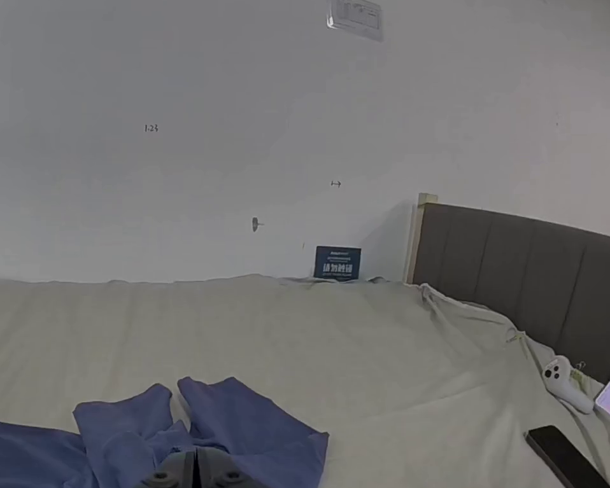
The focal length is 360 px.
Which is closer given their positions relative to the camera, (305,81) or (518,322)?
(518,322)

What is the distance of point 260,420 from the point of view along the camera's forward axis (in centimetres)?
39.4

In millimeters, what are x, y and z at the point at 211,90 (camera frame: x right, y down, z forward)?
(-262, -479, 1037)

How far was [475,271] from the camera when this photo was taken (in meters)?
0.997

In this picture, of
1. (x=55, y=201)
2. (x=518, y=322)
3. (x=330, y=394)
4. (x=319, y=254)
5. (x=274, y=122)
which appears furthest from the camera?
(x=319, y=254)

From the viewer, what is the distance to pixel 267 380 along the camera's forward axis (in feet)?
1.656

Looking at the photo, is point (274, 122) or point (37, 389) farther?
point (274, 122)

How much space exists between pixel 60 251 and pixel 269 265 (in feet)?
2.199

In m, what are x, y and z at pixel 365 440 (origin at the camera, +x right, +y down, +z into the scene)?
(0.085, 0.232, 0.399)

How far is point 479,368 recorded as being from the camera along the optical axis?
24.68 inches

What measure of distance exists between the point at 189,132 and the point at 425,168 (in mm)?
877

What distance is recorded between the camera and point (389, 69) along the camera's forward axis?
4.137 feet

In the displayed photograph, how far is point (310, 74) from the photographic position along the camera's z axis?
1152 mm

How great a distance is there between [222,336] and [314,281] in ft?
1.893

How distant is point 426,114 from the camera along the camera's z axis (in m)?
1.346

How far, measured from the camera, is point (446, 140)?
1398mm

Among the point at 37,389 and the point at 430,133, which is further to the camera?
the point at 430,133

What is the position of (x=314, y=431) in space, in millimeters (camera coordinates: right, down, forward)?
(21, 219, 395)

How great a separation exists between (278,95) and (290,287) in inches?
23.96

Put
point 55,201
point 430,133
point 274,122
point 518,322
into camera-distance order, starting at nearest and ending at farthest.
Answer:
point 518,322, point 55,201, point 274,122, point 430,133

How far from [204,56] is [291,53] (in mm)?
283

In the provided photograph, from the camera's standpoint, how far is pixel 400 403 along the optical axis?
0.489 m

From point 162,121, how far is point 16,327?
28.61 inches
